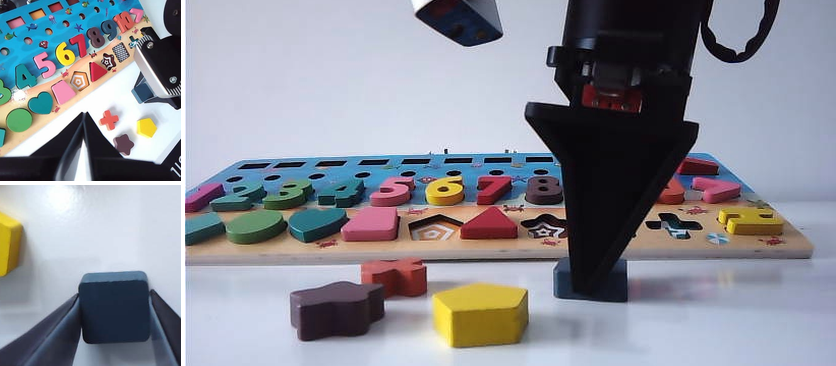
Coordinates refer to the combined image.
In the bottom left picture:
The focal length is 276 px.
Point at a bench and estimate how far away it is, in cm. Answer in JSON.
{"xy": [134, 196], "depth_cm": 11.6}
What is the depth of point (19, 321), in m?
0.134
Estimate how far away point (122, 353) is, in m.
0.140
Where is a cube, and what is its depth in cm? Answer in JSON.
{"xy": [114, 307], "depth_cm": 11.0}
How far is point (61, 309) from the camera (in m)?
0.098
